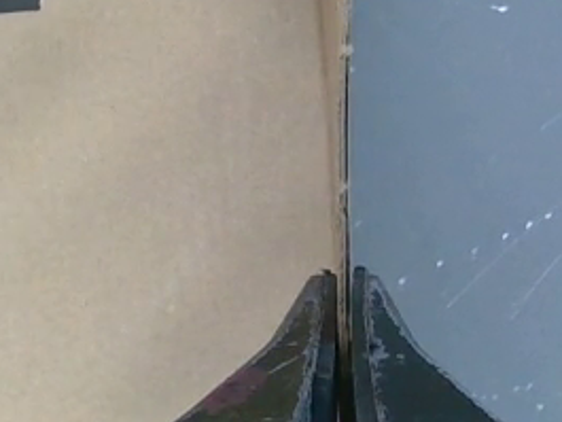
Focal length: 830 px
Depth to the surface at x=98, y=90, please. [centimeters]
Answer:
17.1 cm, roughly.
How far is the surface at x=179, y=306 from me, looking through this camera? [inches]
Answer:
I'd estimate 7.0 in.
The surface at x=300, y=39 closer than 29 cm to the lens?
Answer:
Yes.
